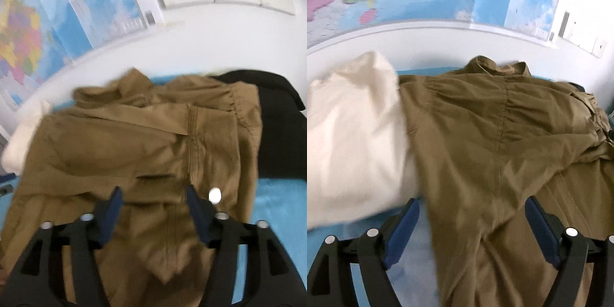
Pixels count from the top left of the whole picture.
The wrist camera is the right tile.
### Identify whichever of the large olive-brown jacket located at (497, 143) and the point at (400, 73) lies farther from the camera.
the point at (400, 73)

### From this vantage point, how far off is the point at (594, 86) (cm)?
45.9 cm

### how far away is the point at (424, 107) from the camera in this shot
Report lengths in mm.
200 mm

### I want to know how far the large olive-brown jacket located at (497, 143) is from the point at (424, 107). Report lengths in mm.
103 mm

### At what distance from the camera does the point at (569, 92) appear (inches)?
9.5 in

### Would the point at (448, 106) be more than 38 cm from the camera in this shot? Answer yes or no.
no

